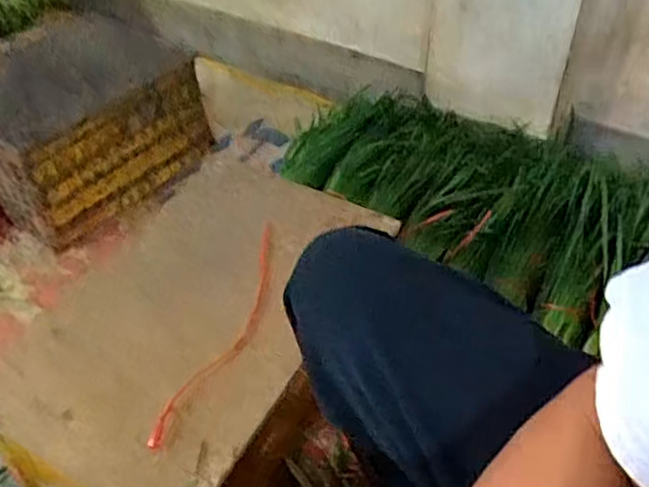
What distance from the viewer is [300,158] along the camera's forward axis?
3.661ft

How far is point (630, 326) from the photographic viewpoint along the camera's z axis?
345 mm

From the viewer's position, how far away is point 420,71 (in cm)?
139.1

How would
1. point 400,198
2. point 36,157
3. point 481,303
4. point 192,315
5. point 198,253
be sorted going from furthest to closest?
point 400,198 > point 36,157 > point 198,253 > point 192,315 > point 481,303

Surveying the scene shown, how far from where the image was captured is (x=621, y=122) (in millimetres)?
1225

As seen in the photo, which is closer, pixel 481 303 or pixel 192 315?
pixel 481 303

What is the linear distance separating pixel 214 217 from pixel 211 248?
0.169 ft

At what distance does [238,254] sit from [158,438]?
0.26 meters

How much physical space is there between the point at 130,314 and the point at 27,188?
20.56 inches

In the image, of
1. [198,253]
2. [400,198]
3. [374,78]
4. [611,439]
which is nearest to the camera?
[611,439]

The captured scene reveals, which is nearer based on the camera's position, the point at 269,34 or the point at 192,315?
the point at 192,315

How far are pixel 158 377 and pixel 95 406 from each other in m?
0.07

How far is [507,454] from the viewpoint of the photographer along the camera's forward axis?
37.6cm

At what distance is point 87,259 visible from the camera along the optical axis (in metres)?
1.22

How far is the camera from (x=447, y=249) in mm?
1023

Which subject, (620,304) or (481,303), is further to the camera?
(481,303)

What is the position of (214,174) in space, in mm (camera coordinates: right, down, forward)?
(-154, -97, 887)

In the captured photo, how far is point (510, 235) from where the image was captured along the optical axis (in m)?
1.04

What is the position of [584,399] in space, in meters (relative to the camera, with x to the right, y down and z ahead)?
(0.152, 0.091, 0.371)

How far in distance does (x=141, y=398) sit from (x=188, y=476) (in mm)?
102

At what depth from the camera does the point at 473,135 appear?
122.2 cm

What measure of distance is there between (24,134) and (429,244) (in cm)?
69.5

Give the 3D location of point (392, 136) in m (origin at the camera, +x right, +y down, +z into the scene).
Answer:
(0.124, -0.195, 1.165)
